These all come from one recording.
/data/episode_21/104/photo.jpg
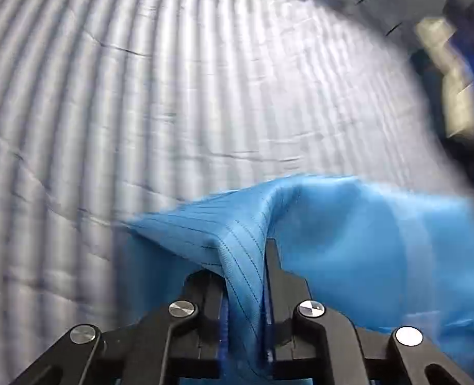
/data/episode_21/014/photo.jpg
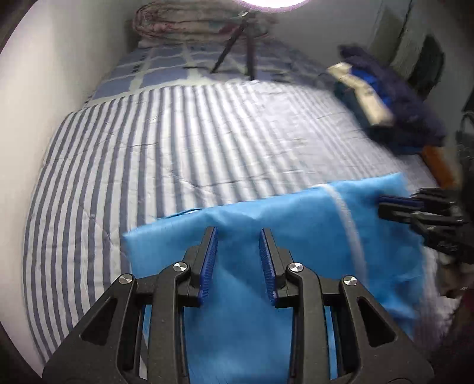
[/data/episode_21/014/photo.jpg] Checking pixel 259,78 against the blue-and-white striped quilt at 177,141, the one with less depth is the blue-and-white striped quilt at 177,141.
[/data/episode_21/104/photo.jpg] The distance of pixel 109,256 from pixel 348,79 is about 13.6 inches.
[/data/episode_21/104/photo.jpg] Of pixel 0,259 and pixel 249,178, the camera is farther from pixel 249,178.
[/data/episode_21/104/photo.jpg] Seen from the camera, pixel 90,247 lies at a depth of 6.8 inches.
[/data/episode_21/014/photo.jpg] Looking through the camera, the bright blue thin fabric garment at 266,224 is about 4.9 inches away.
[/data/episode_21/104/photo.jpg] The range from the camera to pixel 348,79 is 14.7 inches.
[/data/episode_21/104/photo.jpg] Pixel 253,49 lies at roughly 12.2 inches from the camera.
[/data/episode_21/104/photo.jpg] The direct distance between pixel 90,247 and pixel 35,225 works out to 1.5 inches.
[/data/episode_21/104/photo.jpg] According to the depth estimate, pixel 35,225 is 6.3 inches from the camera.
